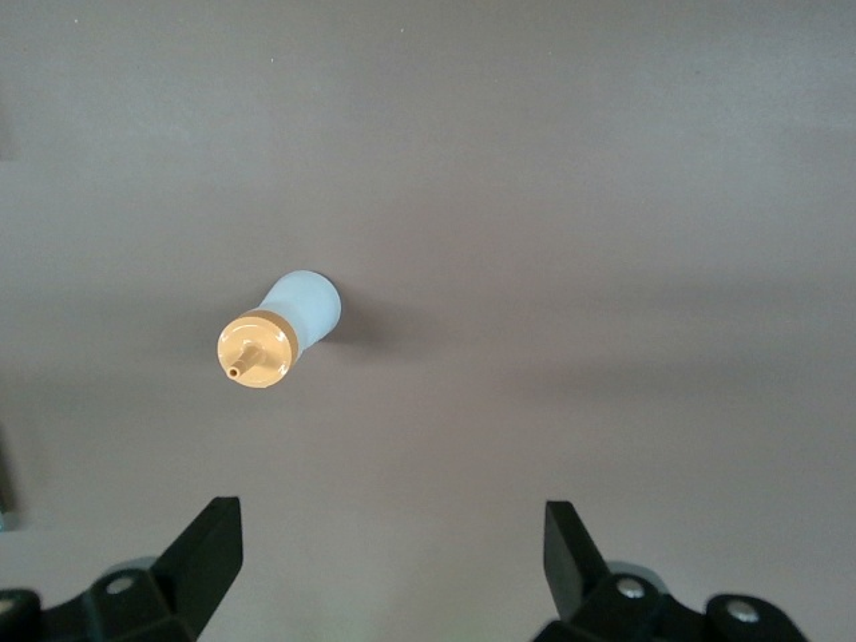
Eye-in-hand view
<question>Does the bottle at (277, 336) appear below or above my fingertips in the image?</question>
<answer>above</answer>
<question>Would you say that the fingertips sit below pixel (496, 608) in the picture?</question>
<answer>no</answer>
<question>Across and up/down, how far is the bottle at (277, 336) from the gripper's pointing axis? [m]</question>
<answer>0.095 m left, 0.027 m up</answer>
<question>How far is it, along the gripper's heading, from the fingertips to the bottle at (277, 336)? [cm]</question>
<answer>20.5 cm</answer>
